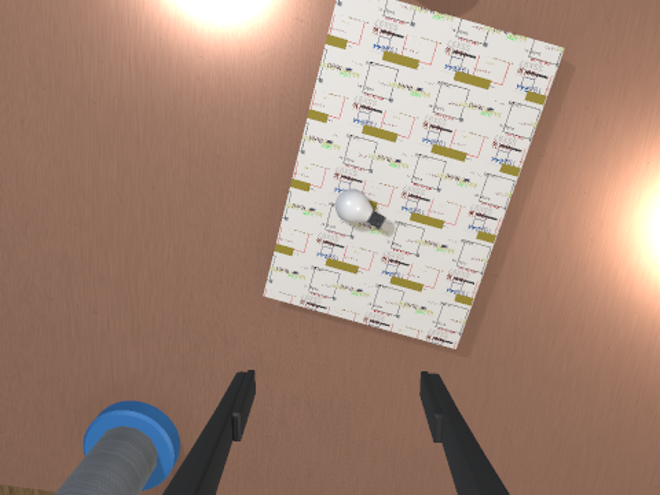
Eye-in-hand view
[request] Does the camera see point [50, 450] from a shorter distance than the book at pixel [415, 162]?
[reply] No
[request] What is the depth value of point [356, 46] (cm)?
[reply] 39 centimeters
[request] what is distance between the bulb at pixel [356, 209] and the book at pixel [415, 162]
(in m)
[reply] 0.06 meters
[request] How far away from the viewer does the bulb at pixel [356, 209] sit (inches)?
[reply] 16 inches
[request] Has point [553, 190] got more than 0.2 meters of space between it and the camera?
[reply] Yes
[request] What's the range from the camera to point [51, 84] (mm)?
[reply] 444 millimeters
